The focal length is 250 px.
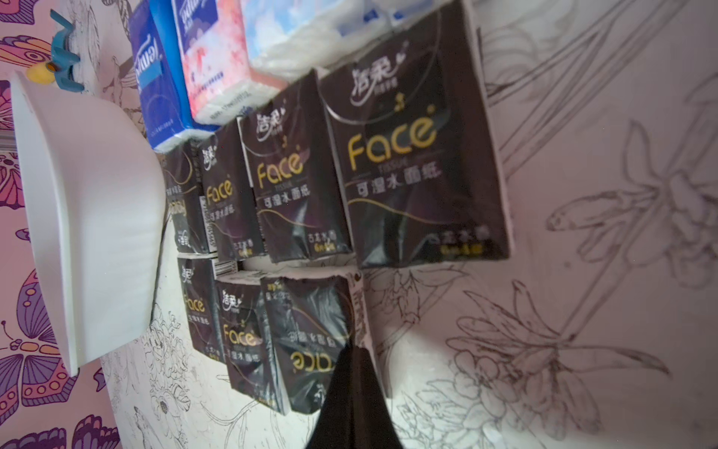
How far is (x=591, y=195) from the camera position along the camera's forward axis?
68 millimetres

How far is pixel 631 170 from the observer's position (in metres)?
0.063

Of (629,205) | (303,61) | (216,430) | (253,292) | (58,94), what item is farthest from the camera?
(216,430)

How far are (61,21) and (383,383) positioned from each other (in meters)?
0.485

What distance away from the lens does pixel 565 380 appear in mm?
76

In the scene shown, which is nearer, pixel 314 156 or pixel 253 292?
pixel 314 156

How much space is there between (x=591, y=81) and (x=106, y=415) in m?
0.859

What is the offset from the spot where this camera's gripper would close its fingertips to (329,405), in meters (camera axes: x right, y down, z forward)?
(-0.007, -0.004, -0.028)

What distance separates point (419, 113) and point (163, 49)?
5.74 inches

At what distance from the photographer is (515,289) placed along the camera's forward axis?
81 millimetres

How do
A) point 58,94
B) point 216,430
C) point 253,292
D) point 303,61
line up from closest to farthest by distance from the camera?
1. point 303,61
2. point 253,292
3. point 58,94
4. point 216,430

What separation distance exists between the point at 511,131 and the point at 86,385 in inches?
32.57

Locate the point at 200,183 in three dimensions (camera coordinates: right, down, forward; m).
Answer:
(-0.088, -0.020, 0.146)

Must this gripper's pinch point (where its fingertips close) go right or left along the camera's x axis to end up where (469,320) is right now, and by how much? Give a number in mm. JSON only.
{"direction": "right", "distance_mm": 41}

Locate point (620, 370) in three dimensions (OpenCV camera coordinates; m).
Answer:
(0.074, 0.039, 0.069)

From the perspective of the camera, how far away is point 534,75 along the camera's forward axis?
71 mm

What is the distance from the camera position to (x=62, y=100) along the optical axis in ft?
0.605

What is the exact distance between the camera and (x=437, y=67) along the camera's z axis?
6.4 cm

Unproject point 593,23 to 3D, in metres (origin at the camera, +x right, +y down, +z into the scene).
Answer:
(0.061, -0.046, 0.063)

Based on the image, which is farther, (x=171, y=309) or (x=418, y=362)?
(x=171, y=309)

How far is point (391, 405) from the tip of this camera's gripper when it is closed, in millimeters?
38

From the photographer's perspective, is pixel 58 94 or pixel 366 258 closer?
pixel 366 258

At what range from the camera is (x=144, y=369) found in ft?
1.090

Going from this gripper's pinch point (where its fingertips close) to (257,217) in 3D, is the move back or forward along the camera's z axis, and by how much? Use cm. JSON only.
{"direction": "forward", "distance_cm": 2.1}

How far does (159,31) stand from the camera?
132 mm

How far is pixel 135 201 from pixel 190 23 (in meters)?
0.142
